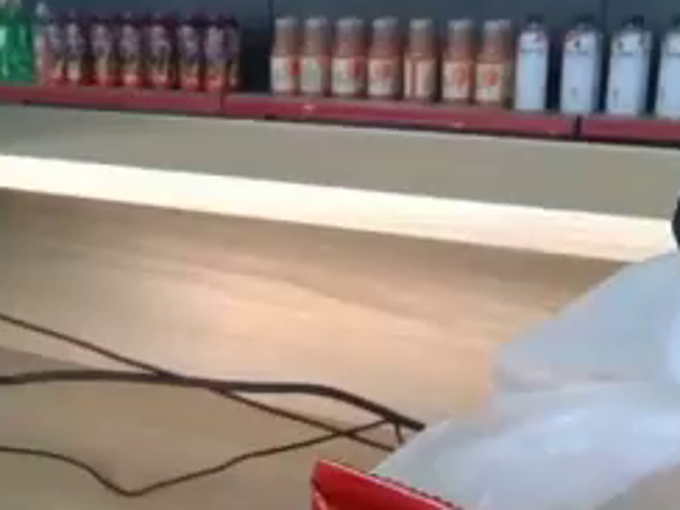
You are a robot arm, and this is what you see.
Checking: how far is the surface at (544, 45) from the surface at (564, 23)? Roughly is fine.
15 centimeters
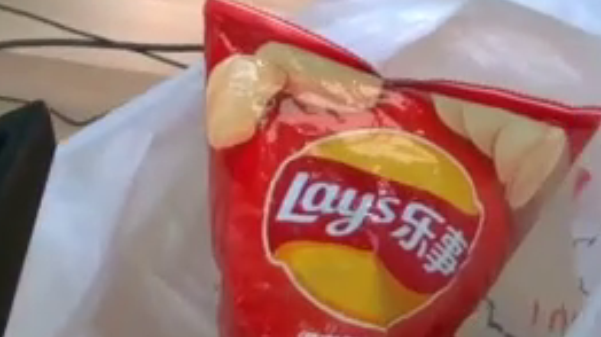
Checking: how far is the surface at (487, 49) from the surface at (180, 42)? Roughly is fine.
30 centimeters
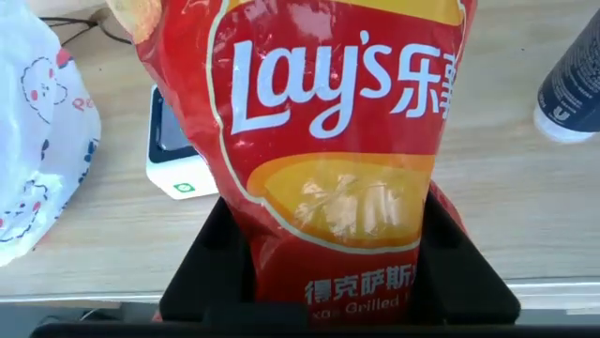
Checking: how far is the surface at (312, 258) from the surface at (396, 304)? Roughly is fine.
3 centimeters
